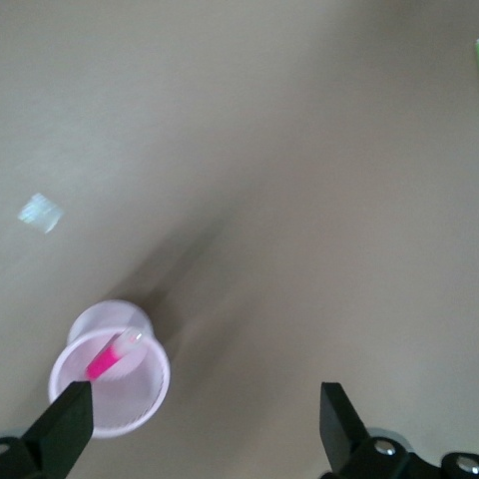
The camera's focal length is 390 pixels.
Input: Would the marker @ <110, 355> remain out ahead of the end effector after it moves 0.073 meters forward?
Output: Yes
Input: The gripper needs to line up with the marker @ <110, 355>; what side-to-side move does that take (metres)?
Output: left 0.101
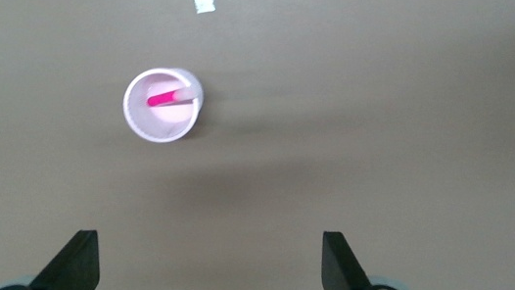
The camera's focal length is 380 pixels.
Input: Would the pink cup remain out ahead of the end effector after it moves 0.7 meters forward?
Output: No
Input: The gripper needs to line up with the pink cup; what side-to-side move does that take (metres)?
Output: left 0.101
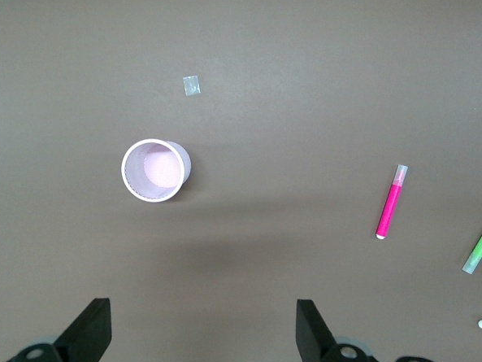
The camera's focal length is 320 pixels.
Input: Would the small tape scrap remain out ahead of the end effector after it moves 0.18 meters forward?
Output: Yes
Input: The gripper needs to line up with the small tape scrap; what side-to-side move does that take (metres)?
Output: left 0.043
